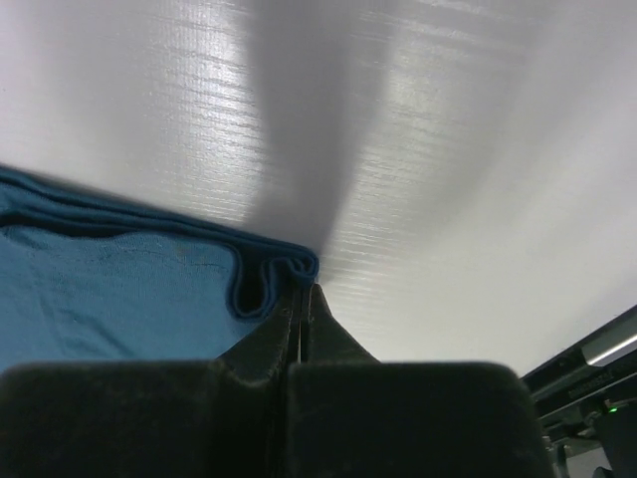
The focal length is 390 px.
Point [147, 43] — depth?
88mm
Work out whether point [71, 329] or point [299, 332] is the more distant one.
point [71, 329]
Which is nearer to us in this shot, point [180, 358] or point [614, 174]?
point [614, 174]
